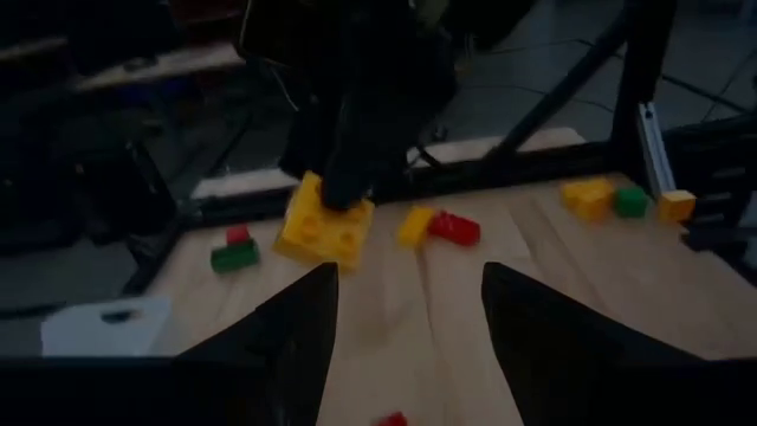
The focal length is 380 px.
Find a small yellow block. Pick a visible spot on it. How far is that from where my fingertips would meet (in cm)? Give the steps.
Where the fingertips would meet: pixel (416, 283), depth ~ 11.0 cm
Small yellow block: pixel (411, 236), depth ~ 52.3 cm
Forward = object depth - fingertip depth = 52.3 - 11.0 = 41.3 cm
Right of the fingertips ~ 3.1 cm
Down from the fingertips ~ 0.8 cm
Straight-line distance = sqrt(forward**2 + right**2 + down**2) = sqrt(41.3**2 + 3.1**2 + 0.8**2) = 41.4 cm
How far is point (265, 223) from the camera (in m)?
0.637
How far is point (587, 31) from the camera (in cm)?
426.9
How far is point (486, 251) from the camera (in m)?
0.499
